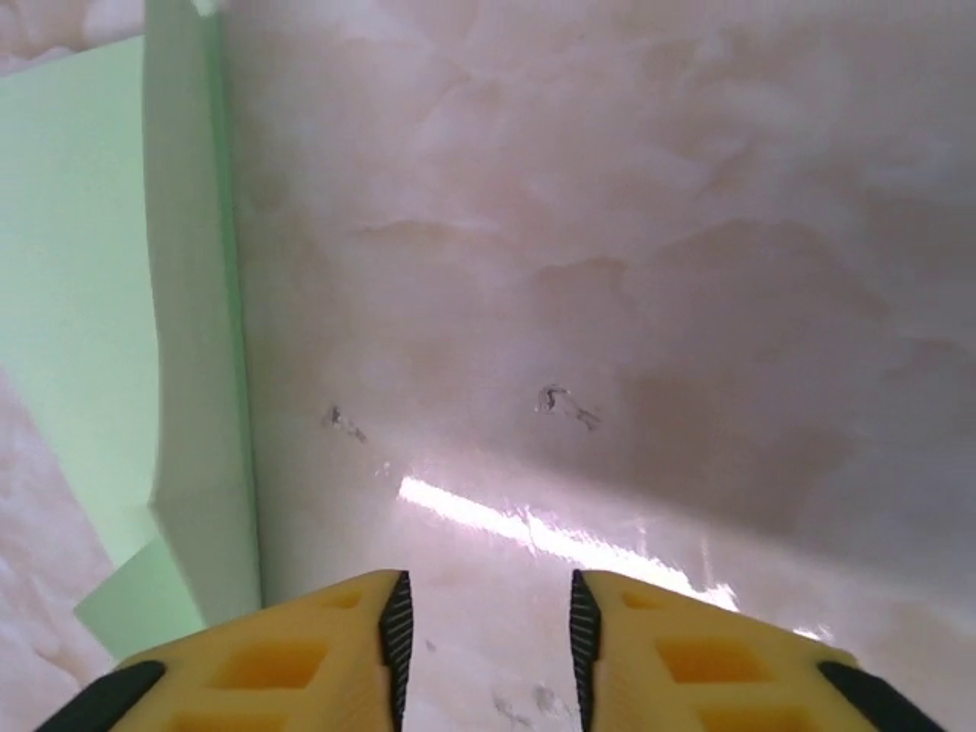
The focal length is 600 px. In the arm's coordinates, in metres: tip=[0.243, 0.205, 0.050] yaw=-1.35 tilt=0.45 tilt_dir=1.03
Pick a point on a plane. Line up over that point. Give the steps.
Plane: at (107, 321)
Where the gripper would land: (550, 509)
Gap right in the image ≈ -0.119 m
Gap up in the image ≈ 0.039 m
Image right, in the arm's axes = (cos(yaw), sin(yaw)) = (cos(-1.35), sin(-1.35)) = (0.219, -0.976)
Image up, in the arm's axes = (-sin(yaw), cos(yaw)) = (0.976, 0.219)
Move = gap right × image right + gap up × image up = -0.119 × (0.219, -0.976) + 0.039 × (0.976, 0.219) = (0.012, 0.125) m
New position = tip + move = (0.243, 0.205) + (0.012, 0.125) = (0.255, 0.330) m
Distance to move = √(0.012² + 0.125²) = 0.126 m
Lined up already (within 0.02 m)? 0.126 ≥ 0.02, so no
